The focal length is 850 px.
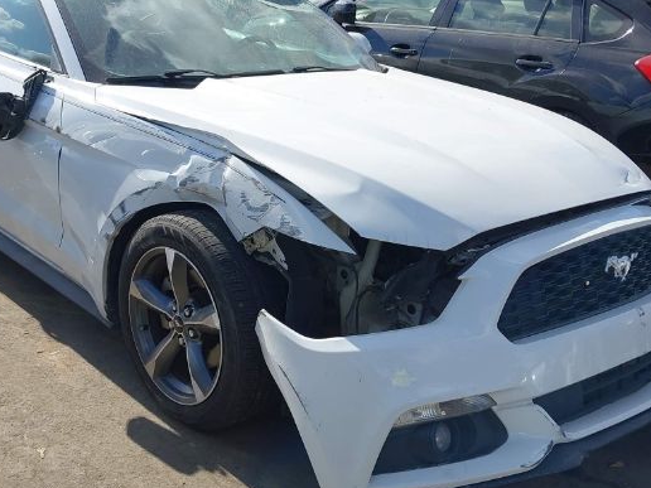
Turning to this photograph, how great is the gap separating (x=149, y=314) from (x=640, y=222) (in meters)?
1.82

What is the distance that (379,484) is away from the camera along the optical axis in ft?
8.08

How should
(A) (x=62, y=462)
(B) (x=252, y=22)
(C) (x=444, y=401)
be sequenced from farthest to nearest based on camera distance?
1. (B) (x=252, y=22)
2. (A) (x=62, y=462)
3. (C) (x=444, y=401)

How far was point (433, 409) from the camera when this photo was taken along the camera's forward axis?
2471 millimetres

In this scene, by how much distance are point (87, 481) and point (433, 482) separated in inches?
47.8

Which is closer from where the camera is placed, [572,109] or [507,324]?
[507,324]

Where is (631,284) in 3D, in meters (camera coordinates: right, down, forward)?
(1.04, 0.14, 2.93)

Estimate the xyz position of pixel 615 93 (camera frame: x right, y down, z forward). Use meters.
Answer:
(1.81, -0.94, 5.35)

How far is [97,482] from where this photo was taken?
2.89 meters

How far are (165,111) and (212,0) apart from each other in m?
1.14

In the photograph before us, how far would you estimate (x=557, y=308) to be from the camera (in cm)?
269

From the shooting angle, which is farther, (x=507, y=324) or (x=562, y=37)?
(x=562, y=37)

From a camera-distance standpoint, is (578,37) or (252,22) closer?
(252,22)

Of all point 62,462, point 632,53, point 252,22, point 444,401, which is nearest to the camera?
point 444,401

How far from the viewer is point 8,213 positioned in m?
3.84

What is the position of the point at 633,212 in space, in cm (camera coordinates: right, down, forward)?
(110, -11, 305)

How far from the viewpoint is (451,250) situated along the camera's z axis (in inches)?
105

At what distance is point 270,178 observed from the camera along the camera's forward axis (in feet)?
9.23

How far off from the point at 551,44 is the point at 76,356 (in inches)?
149

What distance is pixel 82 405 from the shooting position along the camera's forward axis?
131 inches

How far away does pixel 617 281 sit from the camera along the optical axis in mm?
2863

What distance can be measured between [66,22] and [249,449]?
198cm

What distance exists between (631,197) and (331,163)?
1169 millimetres
